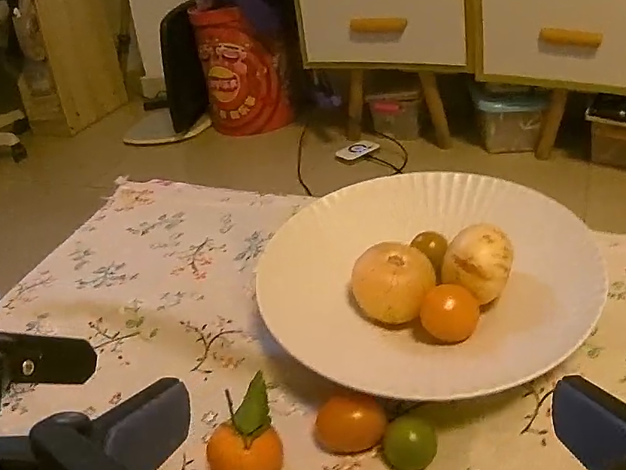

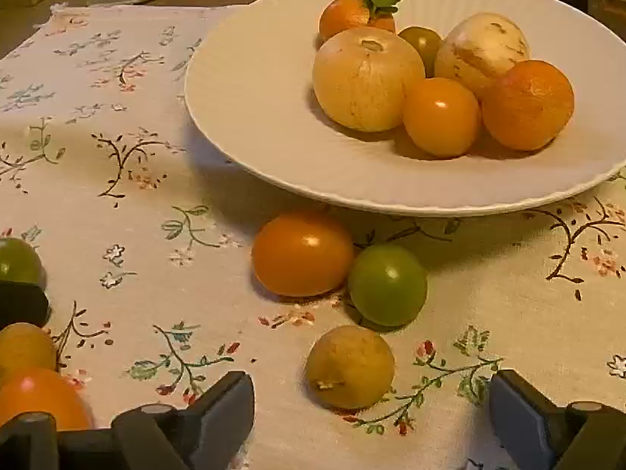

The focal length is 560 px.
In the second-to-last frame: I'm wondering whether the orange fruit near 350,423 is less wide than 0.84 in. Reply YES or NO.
NO
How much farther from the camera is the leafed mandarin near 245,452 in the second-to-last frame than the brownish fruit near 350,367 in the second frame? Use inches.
3.6 in
